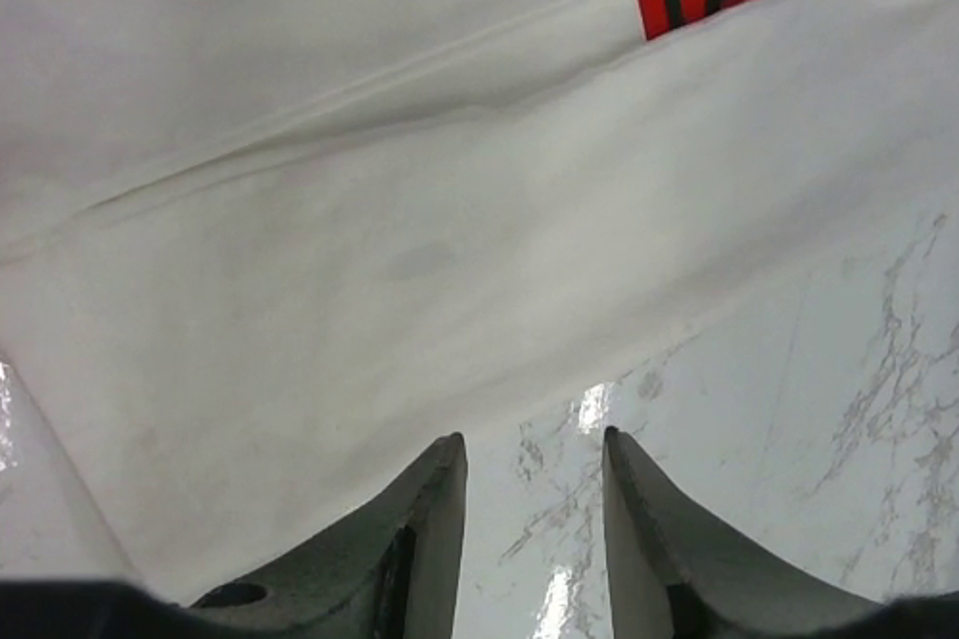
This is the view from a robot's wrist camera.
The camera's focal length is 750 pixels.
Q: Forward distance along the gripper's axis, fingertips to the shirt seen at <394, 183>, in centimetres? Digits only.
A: 11.7
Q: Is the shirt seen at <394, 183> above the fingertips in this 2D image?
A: yes
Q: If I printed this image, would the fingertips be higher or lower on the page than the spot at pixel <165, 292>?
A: lower
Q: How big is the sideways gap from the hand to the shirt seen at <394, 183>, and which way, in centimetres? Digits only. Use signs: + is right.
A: -4.5
